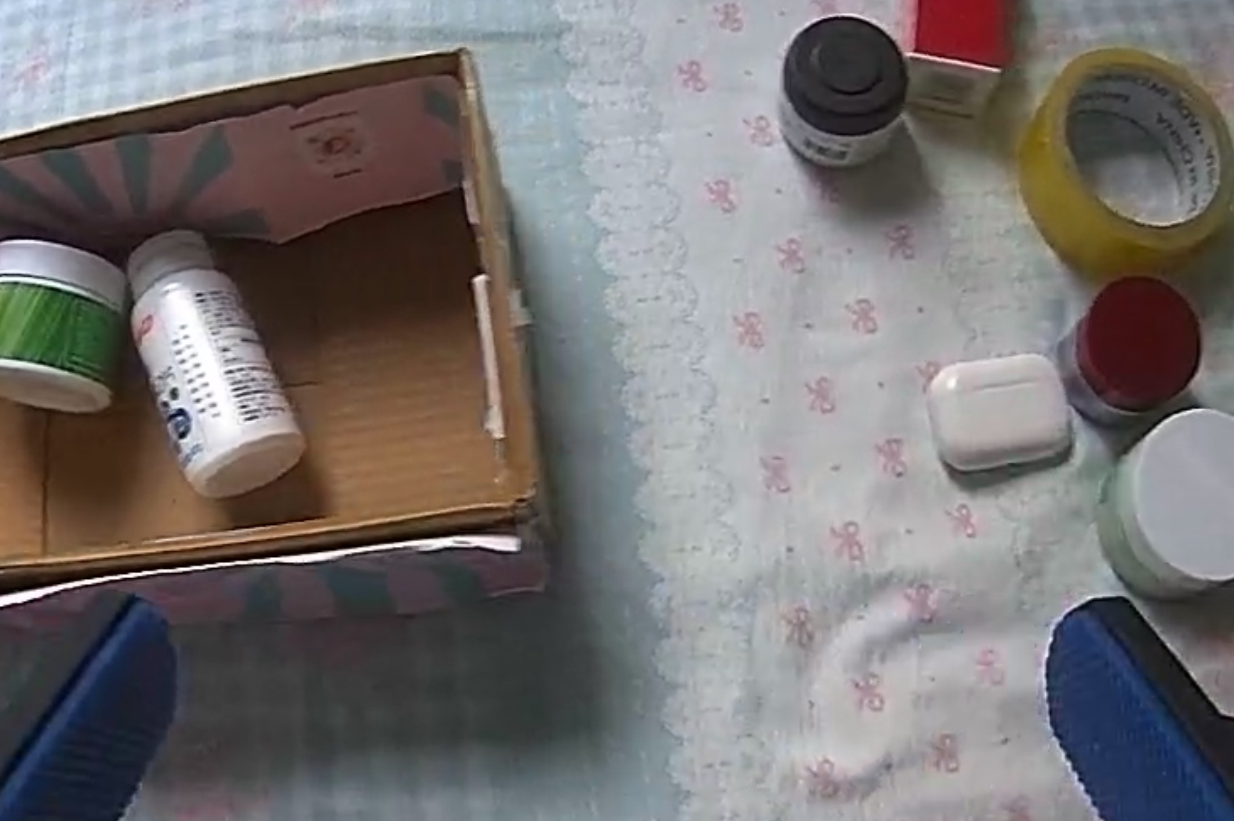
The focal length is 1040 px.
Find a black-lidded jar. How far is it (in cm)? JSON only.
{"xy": [840, 75], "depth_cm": 40.4}
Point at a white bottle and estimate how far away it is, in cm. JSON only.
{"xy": [222, 404], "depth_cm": 36.9}
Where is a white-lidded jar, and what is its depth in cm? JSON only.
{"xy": [1189, 502], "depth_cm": 33.8}
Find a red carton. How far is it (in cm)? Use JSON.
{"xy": [954, 38], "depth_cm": 41.5}
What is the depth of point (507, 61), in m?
0.47
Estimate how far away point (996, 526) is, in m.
0.38
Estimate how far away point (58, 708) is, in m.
0.09
